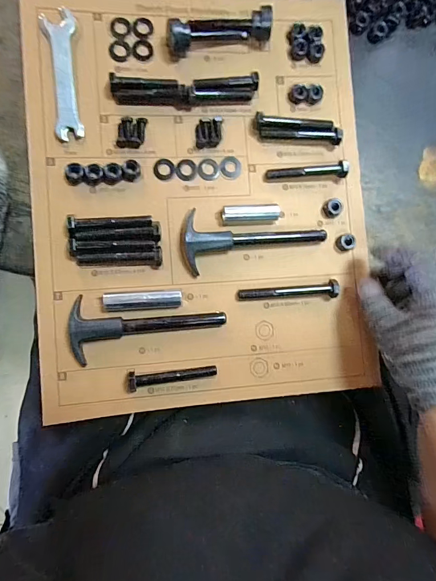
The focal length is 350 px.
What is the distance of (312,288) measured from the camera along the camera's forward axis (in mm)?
333

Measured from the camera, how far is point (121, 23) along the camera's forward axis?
31.9 cm

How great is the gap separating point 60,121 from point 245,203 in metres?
0.18

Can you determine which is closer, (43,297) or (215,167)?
(43,297)

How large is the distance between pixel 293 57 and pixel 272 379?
0.31 metres

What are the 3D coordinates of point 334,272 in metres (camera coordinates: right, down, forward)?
(0.110, -0.017, 0.335)

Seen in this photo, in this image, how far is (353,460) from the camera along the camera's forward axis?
343mm

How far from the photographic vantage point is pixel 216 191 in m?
0.33

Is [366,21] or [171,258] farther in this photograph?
[366,21]

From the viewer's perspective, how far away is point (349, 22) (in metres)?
0.36

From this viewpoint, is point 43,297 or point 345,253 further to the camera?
point 345,253

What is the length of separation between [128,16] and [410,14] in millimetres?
280

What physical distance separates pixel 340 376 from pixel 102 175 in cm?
28.0

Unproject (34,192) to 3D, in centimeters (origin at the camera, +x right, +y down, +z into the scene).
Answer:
(-15.7, -8.4, 29.9)

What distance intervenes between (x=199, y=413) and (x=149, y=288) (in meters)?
0.13

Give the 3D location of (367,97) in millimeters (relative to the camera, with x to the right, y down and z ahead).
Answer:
(148, -190, 354)

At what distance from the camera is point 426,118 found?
368 millimetres

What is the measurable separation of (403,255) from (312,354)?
0.375 ft

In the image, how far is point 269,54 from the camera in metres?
0.34

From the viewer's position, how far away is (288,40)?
1.127 feet

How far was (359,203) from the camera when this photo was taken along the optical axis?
345 mm
